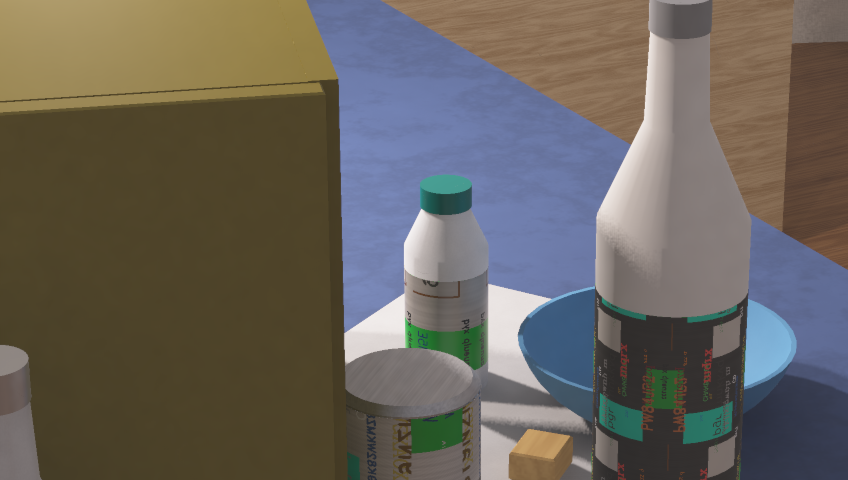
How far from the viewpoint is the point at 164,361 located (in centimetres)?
109.9

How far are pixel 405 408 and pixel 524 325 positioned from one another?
0.825ft

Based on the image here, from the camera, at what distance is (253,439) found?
1121mm

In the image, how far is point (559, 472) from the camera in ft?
4.542

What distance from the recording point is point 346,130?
1899 mm

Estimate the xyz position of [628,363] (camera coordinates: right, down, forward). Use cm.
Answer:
(10.1, 6.1, 124.6)

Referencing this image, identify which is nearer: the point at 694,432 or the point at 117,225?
the point at 117,225

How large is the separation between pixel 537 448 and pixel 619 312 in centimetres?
16.9

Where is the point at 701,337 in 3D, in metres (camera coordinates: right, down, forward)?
(0.135, 0.047, 1.234)

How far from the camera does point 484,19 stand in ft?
10.730

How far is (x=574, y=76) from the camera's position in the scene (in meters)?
3.369

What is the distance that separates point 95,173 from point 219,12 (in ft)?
0.450

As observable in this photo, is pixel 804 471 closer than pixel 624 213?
No

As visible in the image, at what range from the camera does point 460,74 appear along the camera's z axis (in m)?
2.014

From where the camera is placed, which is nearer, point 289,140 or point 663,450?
point 289,140

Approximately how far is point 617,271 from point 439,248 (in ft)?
0.759

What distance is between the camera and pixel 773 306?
1600mm
